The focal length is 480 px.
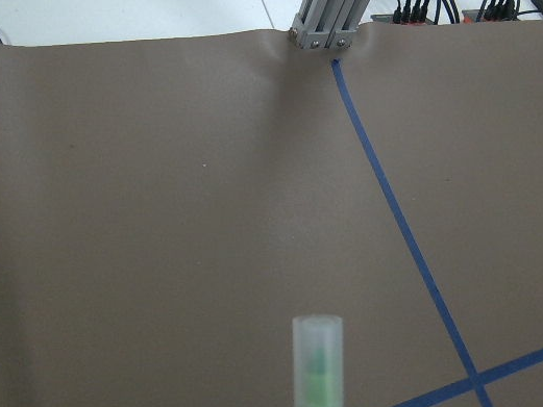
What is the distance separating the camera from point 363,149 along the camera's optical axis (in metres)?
0.494

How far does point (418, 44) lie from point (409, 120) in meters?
0.123

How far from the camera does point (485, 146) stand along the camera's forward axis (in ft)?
1.755

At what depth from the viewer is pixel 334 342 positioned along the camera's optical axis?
156 millimetres

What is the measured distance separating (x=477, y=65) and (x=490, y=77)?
22mm

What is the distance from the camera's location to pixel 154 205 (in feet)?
1.365

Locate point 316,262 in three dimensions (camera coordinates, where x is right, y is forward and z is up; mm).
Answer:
(40, 425, -52)

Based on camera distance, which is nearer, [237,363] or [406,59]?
[237,363]

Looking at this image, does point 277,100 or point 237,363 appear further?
point 277,100

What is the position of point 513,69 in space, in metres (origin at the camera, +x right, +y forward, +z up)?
(0.308, 0.607, 0.171)

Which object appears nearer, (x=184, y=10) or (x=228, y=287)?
(x=228, y=287)

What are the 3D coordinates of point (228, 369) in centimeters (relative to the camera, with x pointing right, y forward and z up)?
(-3.2, 36.9, -12.6)

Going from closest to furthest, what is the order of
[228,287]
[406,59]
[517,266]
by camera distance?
[228,287] → [517,266] → [406,59]

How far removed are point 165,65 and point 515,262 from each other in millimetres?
400

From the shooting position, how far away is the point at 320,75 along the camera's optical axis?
526 millimetres

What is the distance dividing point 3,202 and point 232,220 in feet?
0.600

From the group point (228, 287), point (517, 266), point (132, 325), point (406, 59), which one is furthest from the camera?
point (406, 59)

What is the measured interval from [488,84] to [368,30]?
0.530 feet

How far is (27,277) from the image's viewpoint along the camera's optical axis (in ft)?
1.207

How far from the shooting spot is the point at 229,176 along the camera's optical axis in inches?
17.54

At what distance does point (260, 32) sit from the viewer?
53.0cm

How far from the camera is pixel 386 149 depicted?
50.1 cm

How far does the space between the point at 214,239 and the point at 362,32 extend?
12.60 inches
